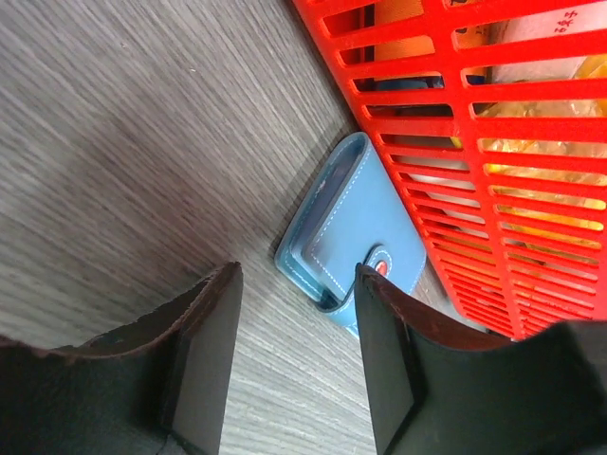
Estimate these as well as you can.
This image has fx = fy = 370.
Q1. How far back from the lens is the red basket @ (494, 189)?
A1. 17.0 centimetres

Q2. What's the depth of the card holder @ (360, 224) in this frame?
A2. 17.9 centimetres

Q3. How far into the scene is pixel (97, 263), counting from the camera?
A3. 11.5 centimetres

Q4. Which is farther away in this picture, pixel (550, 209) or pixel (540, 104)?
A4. pixel (550, 209)

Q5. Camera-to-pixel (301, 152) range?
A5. 17.4 centimetres

